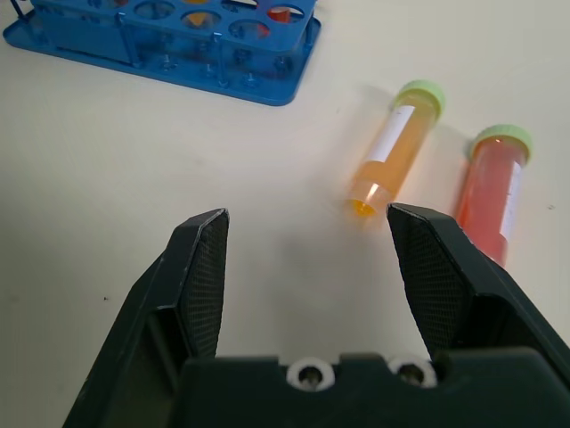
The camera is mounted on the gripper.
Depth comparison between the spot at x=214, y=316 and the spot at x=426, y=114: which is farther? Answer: The spot at x=426, y=114.
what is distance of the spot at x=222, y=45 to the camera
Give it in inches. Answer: 9.2 inches.
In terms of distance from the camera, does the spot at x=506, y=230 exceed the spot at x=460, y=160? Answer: No.
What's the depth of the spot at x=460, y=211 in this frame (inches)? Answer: 7.6 inches.
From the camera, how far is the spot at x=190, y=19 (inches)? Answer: 9.3 inches.
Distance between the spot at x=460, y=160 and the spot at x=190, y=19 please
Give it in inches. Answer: 8.0 inches.
